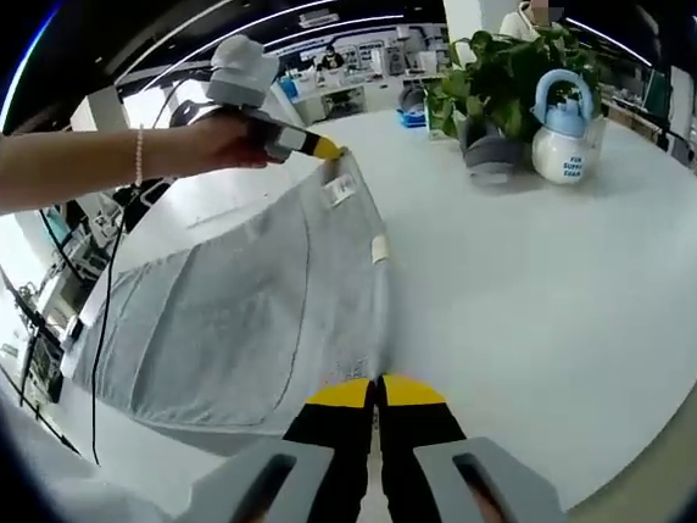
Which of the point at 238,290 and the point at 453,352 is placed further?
the point at 238,290

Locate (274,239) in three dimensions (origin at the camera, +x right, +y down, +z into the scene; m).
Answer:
(-0.101, -0.030, 0.342)

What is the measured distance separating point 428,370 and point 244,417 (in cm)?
17.3

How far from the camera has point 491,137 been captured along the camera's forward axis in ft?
1.03

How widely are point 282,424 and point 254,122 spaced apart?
28.3 cm

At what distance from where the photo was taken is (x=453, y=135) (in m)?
0.48

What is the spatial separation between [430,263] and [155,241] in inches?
26.68

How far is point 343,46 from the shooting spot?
189.14 inches

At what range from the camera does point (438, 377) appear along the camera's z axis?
191mm

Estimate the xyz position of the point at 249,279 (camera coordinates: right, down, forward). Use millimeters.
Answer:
(-126, 23, 310)

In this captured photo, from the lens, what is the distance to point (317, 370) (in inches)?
8.23

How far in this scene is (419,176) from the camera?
43.9 centimetres

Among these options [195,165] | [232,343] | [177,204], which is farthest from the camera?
[177,204]

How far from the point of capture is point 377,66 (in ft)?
9.34

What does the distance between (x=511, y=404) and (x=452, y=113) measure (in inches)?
20.73

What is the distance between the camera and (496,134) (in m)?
0.40

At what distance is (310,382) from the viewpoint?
7.99 inches

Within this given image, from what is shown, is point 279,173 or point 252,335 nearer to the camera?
point 252,335

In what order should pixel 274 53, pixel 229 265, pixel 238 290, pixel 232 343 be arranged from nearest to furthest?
pixel 232 343, pixel 238 290, pixel 229 265, pixel 274 53

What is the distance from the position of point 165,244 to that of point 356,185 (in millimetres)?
514

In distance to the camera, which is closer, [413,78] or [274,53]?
[413,78]

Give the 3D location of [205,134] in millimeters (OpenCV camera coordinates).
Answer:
(-140, -120, 198)

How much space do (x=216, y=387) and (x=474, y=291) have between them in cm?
28.6
